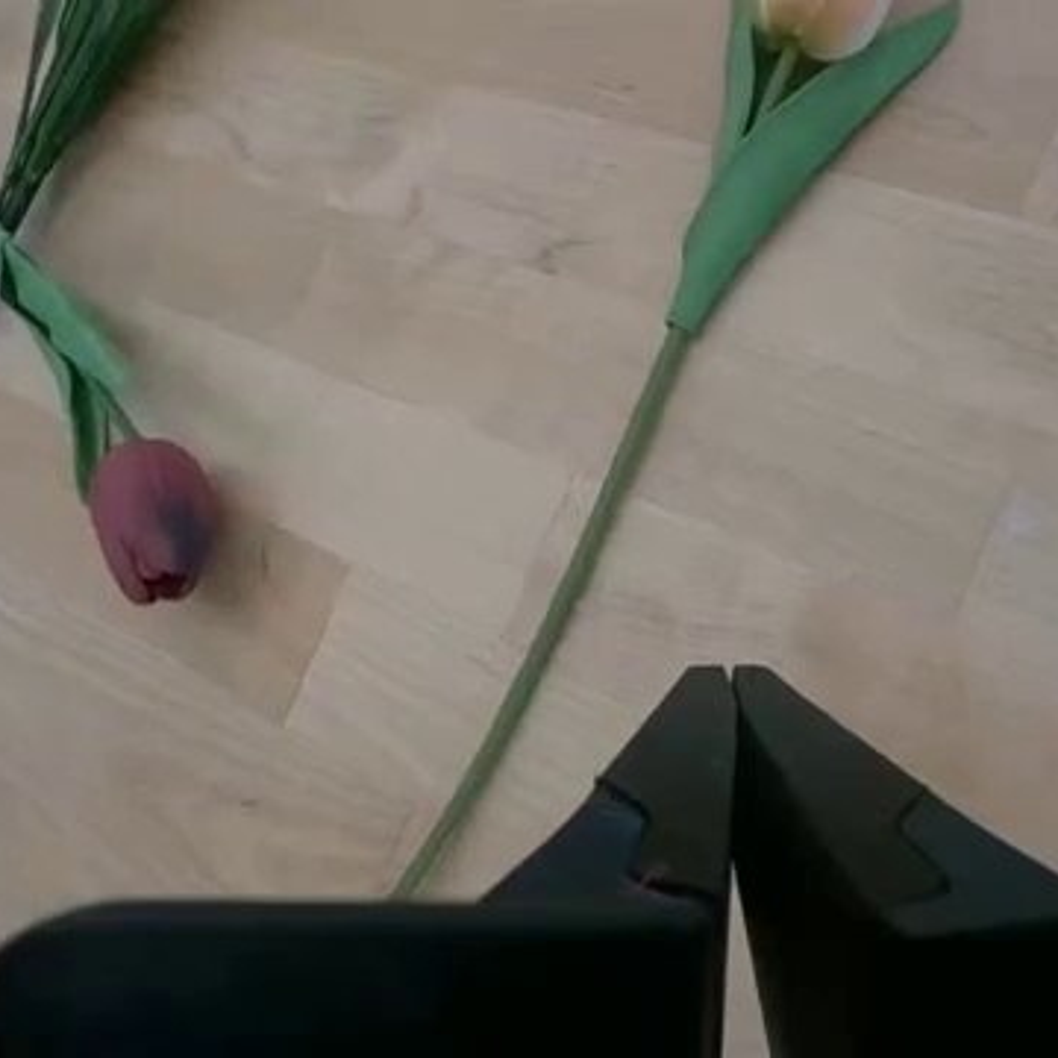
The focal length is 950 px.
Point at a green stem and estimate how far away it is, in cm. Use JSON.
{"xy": [645, 424], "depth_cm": 24.0}
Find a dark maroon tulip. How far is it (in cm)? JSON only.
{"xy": [154, 501], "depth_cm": 25.3}
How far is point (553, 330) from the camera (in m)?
0.254
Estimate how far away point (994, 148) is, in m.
0.224
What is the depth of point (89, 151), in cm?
32.6
